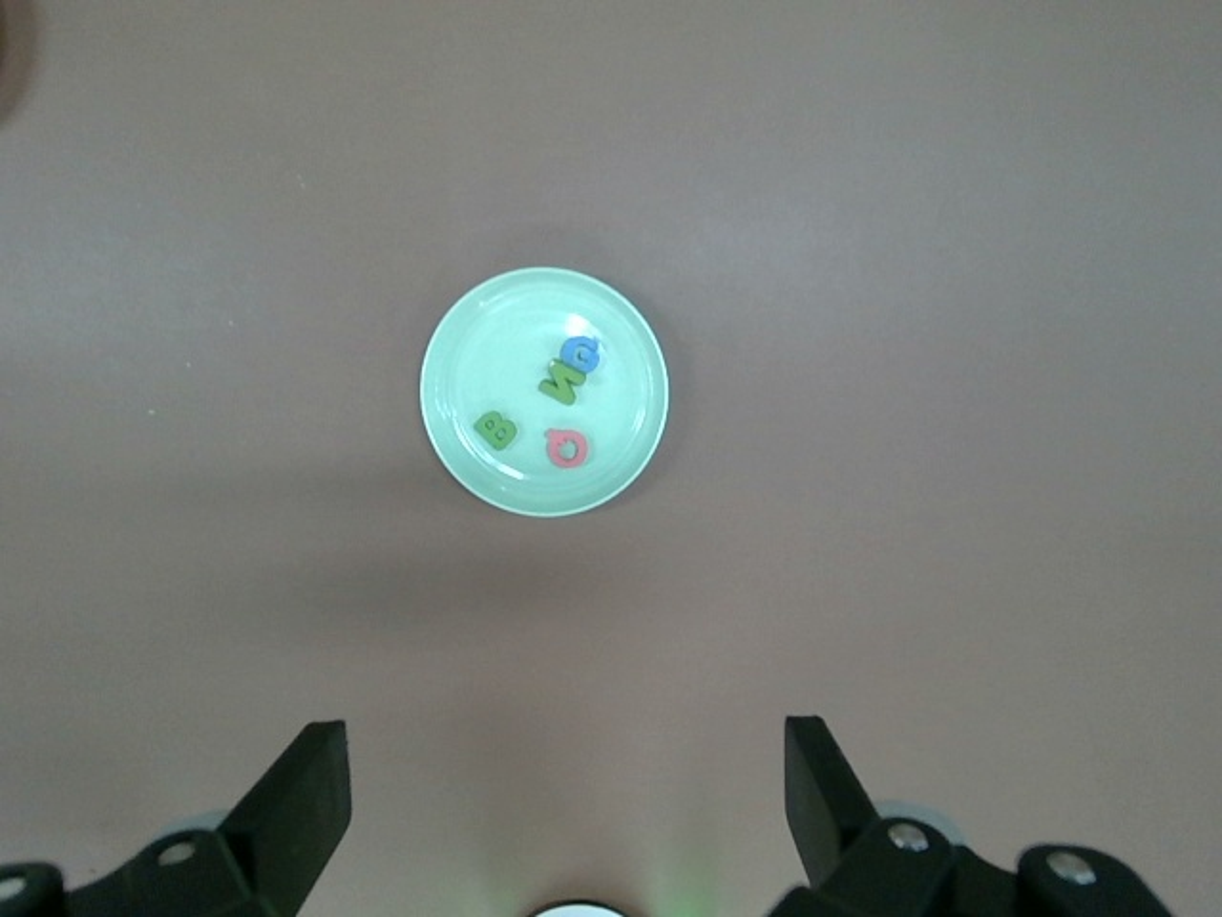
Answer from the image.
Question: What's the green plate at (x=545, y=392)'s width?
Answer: 20 cm.

